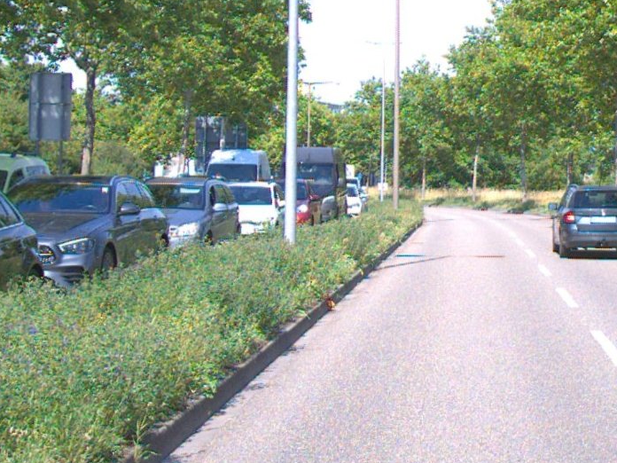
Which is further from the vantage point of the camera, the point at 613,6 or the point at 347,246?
the point at 613,6

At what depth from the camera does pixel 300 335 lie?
14.5 metres

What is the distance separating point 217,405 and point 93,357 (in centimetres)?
161

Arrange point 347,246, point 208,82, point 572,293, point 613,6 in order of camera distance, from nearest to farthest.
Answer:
1. point 572,293
2. point 347,246
3. point 613,6
4. point 208,82

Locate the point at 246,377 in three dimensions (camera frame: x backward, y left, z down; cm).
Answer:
(-1118, 46, 106)

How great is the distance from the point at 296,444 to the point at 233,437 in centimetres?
53

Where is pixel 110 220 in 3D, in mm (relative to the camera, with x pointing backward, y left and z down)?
(-18399, 2439, -143)

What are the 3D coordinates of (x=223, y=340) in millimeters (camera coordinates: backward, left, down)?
(-10674, 606, 753)

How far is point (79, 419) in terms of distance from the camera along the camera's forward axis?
7.15m

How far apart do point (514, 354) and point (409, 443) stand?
182 inches

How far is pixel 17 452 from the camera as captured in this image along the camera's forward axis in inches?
274

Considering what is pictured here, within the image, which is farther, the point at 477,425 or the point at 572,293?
the point at 572,293

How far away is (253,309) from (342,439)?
3957mm

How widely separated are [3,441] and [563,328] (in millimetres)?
9398

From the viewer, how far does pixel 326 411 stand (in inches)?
398

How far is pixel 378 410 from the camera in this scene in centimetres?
1010

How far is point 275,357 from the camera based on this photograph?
12599 mm

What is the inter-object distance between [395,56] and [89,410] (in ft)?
163

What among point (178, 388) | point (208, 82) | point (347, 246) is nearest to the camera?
point (178, 388)

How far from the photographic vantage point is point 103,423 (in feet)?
23.8

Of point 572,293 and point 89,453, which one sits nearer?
point 89,453

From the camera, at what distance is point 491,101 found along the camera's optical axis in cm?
7611

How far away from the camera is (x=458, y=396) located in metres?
10.6
